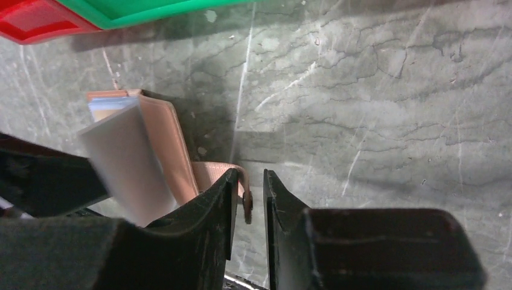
Does shifting the red bin seen at (36, 20) leftward increase its distance from the gripper? Answer: Yes
Which lateral direction increases the gripper's distance from the green bin seen at (112, 14)? Answer: Right
